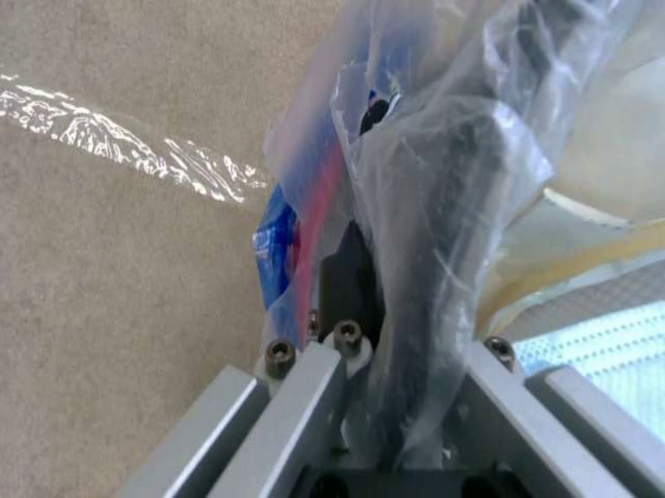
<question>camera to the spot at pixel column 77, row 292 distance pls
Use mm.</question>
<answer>Estimated at 374 mm.</answer>
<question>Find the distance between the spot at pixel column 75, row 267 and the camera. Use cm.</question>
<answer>Estimated at 37.4 cm.</answer>
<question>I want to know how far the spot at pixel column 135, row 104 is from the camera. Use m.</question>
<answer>I'd estimate 0.395 m.</answer>
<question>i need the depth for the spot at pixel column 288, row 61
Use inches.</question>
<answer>17.9 in, roughly.</answer>
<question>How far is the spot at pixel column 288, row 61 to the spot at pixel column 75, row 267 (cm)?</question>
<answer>Approximately 31.8 cm.</answer>
